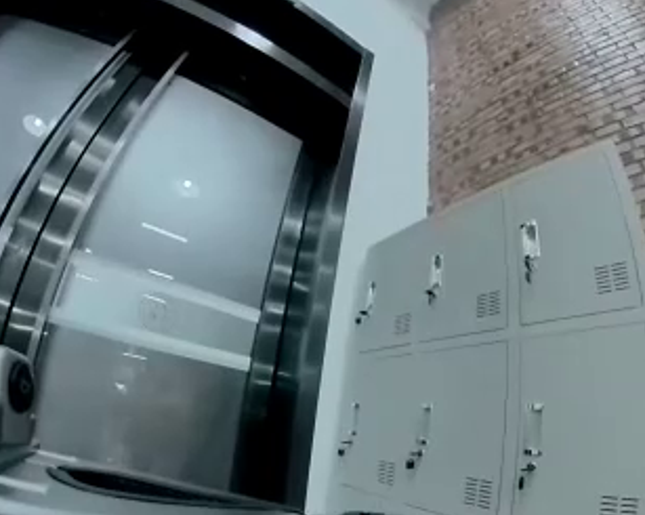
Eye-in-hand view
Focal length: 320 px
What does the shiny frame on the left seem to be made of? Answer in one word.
Metal

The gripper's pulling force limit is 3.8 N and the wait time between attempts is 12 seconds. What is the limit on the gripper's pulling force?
The pulling force limit is 3.8 N.

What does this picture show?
A tilted indoor view shows a glass door or panel in a shiny metal frame on the left, with grey lockers and a brick wall on the right.

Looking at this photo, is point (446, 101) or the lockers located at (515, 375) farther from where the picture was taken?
point (446, 101)

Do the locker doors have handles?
Yes, the locker doors have handles.

